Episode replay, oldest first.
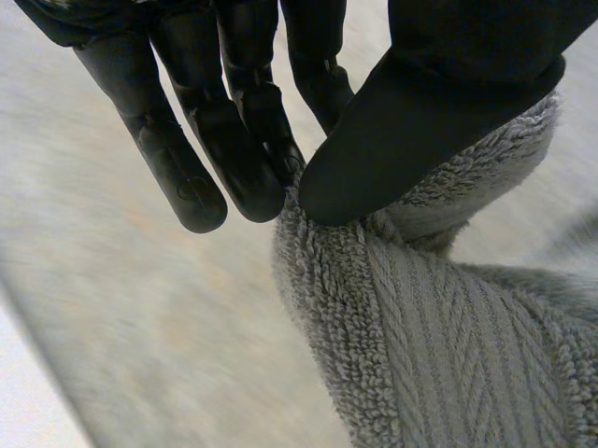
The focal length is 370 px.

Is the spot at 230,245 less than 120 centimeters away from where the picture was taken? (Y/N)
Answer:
Y.
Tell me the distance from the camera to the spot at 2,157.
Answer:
56.2 centimeters.
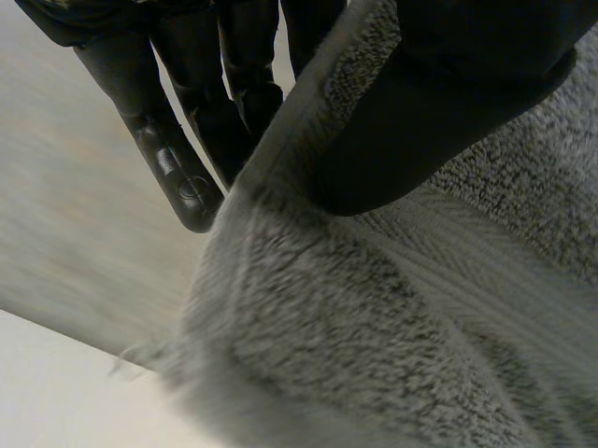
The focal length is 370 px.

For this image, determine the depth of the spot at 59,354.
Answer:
52.9 centimeters.
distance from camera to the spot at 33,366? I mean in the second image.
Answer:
49.8 centimeters.
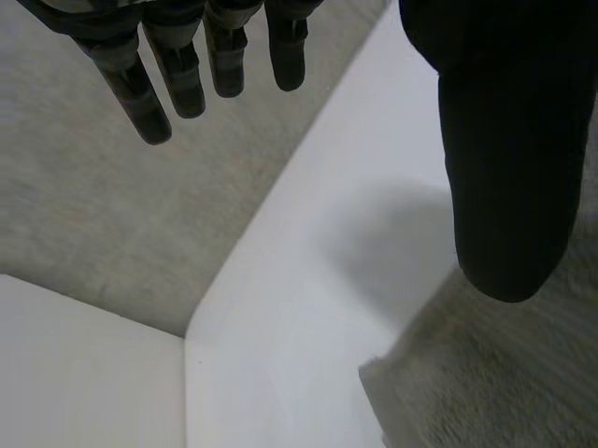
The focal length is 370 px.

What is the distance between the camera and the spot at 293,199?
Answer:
49.0 centimeters.
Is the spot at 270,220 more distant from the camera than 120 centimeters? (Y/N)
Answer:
N.
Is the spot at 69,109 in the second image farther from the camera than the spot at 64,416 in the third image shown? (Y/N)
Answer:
Y.
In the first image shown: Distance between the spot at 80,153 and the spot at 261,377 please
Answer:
43.3 centimeters.
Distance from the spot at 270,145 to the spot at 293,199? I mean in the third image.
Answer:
10.3 centimeters.
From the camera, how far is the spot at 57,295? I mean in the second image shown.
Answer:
55.6 centimeters.
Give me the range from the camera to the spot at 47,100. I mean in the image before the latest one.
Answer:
50.5 centimeters.
